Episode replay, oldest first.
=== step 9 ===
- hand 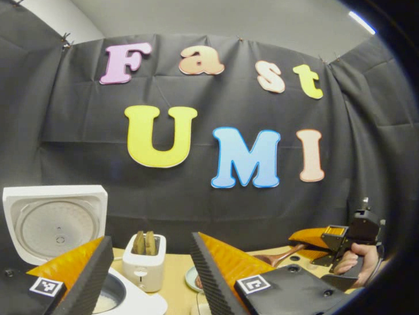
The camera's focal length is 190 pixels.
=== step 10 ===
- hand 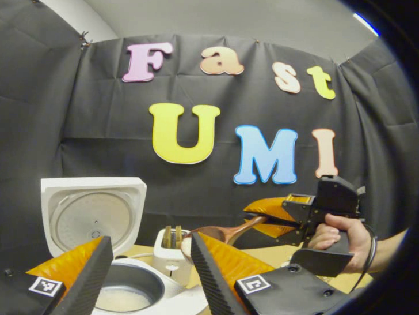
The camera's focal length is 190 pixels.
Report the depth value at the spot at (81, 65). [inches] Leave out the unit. 33.4
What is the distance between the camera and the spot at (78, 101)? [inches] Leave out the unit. 32.4
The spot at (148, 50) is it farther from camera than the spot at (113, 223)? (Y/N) Y.
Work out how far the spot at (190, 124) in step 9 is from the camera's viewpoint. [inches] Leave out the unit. 35.0
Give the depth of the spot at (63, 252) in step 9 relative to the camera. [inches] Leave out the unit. 12.2
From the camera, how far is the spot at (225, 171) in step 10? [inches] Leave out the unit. 36.2
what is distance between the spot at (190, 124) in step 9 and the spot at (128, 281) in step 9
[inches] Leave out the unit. 30.9
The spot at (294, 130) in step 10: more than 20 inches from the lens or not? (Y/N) Y.
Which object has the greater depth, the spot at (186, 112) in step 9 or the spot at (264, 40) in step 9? spot at (264, 40) in step 9
